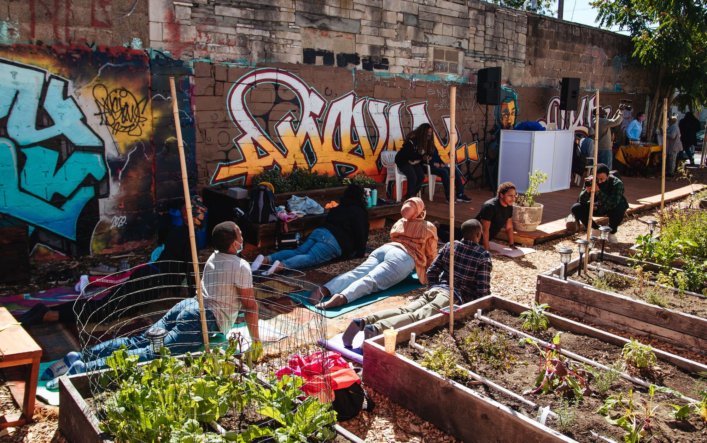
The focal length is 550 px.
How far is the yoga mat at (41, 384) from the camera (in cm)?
394.9
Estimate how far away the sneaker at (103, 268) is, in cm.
664.8
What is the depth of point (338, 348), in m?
4.672
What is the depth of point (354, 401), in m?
3.670
